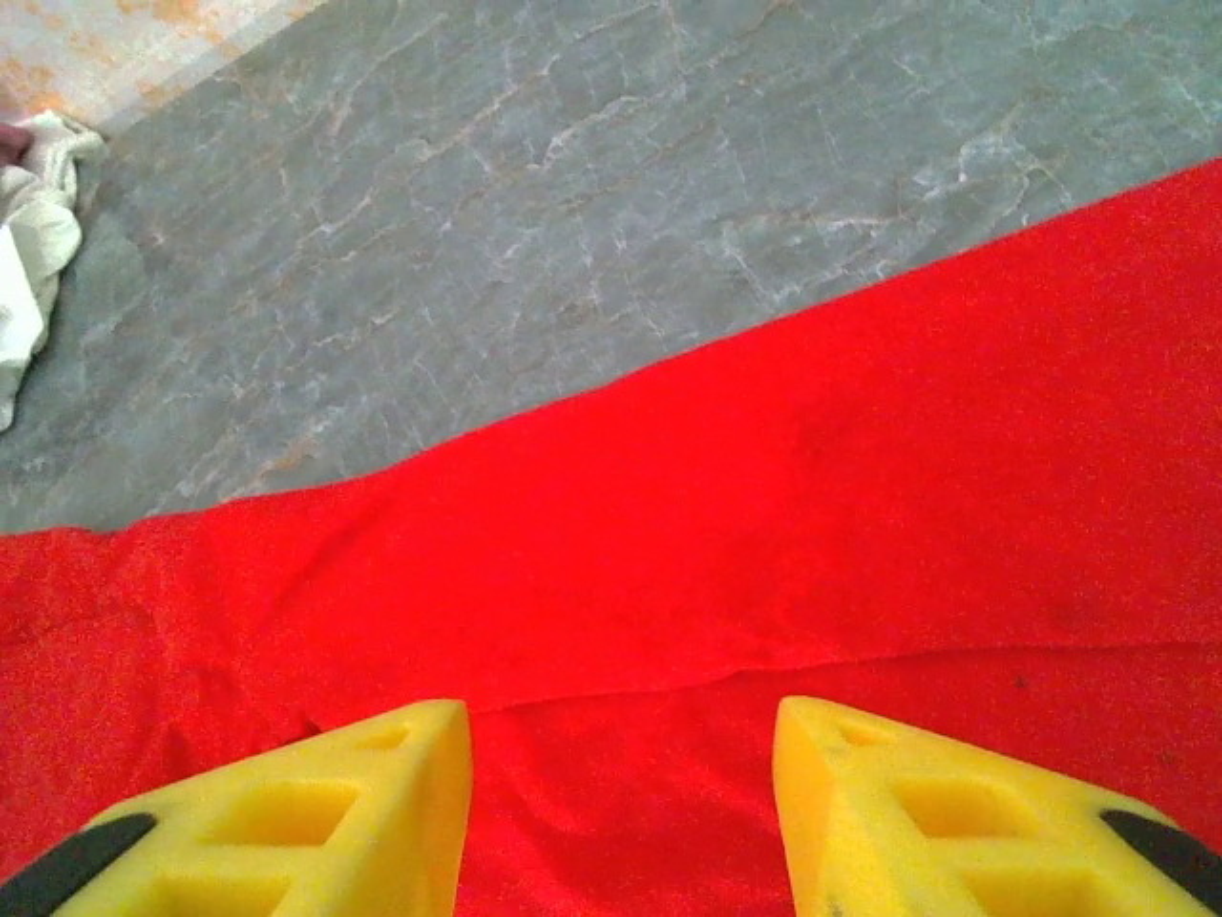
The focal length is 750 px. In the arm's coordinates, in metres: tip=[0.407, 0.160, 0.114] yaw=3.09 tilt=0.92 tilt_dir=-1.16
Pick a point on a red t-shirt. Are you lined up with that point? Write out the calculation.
Red t-shirt: pixel (802, 516)
Where the gripper would land if lowered straight down: (826, 725)
Gap right in the image: about -0.003 m
Gap up in the image: about 0.049 m
Image right, in the arm's axes = (cos(yaw), sin(yaw)) = (cos(3.09), sin(3.09)) = (-0.999, 0.052)
Image up, in the arm's axes = (-sin(yaw), cos(yaw)) = (-0.052, -0.999)
Move = gap right * image right + gap up * image up = -0.003 * (-0.999, 0.052) + 0.049 * (-0.052, -0.999) = (0.000, -0.049) m
Goal = tip + move = (0.407, 0.160) + (0.000, -0.049) = (0.407, 0.111) m
Distance to move = sqrt(0.000^2 + (-0.049)^2) = 0.049 m
Lined up (within 0.02 m)? 0.049 >= 0.02, so no
